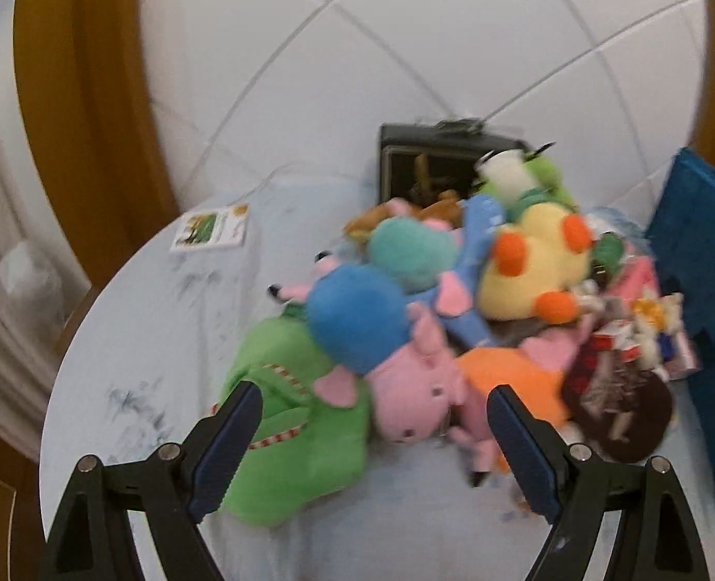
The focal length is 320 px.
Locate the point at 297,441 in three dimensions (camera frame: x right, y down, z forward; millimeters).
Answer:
(-53, 129, 250)

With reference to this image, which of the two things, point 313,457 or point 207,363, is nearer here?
point 313,457

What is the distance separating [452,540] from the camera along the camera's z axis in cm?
22.1

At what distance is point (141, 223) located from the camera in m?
0.663

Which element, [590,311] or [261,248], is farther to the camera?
[261,248]

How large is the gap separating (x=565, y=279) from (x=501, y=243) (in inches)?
3.94

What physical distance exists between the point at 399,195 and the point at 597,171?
1.919 feet

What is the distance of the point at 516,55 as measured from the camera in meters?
0.477

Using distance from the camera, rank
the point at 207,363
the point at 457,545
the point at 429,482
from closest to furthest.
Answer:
the point at 457,545 < the point at 429,482 < the point at 207,363

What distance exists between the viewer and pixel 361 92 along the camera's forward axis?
1.885ft

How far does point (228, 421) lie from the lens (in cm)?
8.5

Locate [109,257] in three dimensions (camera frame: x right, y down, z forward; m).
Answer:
(-0.703, -0.098, 0.700)

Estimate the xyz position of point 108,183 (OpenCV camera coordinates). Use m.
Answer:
(-0.607, -0.263, 0.566)

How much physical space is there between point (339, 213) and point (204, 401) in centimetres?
43.6

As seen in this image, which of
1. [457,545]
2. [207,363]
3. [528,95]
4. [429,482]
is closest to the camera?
[457,545]

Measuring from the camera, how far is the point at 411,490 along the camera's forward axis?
0.868ft

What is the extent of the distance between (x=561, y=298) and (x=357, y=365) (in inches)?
8.37

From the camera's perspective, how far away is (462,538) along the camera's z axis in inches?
8.71

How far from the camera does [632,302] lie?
0.284 meters

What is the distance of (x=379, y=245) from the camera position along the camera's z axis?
14.24 inches

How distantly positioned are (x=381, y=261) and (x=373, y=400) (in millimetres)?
159

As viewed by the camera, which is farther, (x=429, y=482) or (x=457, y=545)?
(x=429, y=482)
